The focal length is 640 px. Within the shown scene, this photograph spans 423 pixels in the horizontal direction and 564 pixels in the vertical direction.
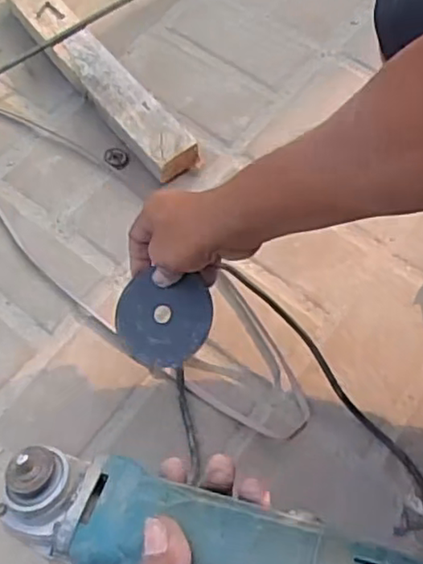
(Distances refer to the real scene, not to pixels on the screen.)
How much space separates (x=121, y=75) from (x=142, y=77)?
1.78 inches

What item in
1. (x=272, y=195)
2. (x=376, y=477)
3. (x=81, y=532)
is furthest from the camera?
(x=376, y=477)

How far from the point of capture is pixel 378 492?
2.108 ft

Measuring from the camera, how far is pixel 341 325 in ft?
2.331

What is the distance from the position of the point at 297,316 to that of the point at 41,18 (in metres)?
0.511

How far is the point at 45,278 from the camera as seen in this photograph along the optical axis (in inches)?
28.15

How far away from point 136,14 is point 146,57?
6.8 cm

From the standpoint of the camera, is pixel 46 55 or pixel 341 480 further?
pixel 46 55

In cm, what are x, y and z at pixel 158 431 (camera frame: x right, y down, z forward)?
(-5.5, 14.7, 66.0)

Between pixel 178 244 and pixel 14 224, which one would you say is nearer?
pixel 178 244

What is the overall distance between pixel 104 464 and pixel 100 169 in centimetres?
46.6

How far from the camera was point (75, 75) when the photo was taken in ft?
2.593

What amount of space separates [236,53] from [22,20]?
30.3 cm

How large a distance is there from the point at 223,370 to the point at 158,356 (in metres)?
0.125

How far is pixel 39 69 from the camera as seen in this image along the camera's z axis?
0.830m

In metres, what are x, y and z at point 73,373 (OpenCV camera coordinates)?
(-0.147, 0.095, 0.681)

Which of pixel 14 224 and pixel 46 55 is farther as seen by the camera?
pixel 46 55

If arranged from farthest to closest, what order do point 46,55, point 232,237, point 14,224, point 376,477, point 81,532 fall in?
1. point 46,55
2. point 14,224
3. point 376,477
4. point 232,237
5. point 81,532

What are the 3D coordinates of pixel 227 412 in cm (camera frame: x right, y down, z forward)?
(1.5, 12.9, 66.4)

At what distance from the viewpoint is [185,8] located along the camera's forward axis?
2.839 feet

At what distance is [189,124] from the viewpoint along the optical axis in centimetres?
80.1

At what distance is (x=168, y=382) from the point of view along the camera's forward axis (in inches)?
26.42

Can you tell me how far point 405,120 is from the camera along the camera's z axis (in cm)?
35.9
